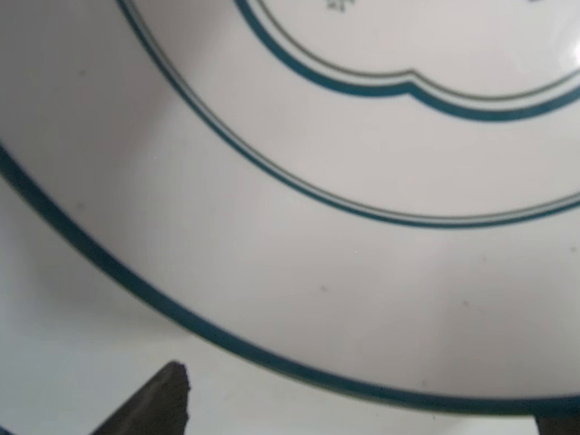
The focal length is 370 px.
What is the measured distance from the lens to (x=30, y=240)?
0.376ft

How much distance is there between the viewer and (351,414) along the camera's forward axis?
0.390ft

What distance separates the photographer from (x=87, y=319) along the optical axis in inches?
4.98

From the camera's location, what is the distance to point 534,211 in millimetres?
73

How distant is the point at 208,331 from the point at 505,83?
9.6 cm

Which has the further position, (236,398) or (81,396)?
(81,396)

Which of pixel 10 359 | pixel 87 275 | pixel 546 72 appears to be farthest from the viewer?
pixel 10 359

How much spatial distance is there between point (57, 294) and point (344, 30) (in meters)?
0.107

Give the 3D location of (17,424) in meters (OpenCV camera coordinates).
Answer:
(-0.096, 0.069, 0.170)

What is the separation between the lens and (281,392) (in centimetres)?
12.2

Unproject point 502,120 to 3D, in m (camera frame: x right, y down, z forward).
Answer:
(0.041, -0.017, 0.065)

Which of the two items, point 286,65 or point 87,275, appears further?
point 87,275

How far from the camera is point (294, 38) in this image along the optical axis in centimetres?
6.9

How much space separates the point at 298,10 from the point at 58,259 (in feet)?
0.297

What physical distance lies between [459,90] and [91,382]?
14.1 cm

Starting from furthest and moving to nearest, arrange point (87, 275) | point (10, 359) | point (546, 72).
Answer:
point (10, 359)
point (87, 275)
point (546, 72)

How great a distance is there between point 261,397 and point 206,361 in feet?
0.065

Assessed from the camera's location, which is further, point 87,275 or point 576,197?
point 87,275

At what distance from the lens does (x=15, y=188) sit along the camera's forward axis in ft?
0.349

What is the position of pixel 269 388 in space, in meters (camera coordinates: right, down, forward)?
(-0.005, 0.047, 0.122)

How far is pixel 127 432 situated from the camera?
3.28 inches

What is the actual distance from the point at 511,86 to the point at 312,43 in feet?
0.125

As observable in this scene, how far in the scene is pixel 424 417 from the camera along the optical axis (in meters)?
0.112
